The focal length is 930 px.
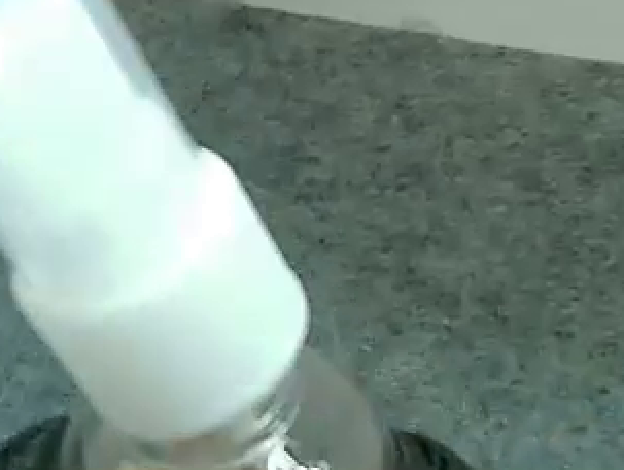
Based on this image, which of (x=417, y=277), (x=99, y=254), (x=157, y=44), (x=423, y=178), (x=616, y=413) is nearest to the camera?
(x=99, y=254)

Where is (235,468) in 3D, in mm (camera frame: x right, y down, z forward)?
(-7, 23, 90)

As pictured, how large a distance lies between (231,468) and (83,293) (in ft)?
0.092

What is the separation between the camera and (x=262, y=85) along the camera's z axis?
277 millimetres

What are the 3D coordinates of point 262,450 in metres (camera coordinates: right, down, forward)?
(-0.005, 0.021, 0.090)

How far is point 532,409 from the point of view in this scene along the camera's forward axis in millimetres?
205

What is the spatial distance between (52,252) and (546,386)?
6.26 inches

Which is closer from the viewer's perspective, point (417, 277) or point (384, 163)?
point (417, 277)

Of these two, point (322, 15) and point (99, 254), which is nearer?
point (99, 254)

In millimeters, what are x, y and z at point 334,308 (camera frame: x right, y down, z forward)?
(5, 18, 225)

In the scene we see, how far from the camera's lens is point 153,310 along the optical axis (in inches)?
2.85

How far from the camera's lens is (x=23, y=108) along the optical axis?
0.064 meters

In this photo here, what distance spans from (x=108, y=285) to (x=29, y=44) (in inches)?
0.74

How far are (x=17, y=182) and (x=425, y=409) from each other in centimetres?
15.4

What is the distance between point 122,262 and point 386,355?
0.151 m

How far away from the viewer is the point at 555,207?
239 mm

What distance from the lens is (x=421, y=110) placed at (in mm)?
265

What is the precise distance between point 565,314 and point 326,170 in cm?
7.4

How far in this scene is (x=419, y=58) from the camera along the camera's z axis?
0.913 ft

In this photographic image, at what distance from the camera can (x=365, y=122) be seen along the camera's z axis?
26.4 centimetres

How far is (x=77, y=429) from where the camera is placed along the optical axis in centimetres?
10.3

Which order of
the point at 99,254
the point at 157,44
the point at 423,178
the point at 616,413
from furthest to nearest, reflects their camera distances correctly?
the point at 157,44 → the point at 423,178 → the point at 616,413 → the point at 99,254
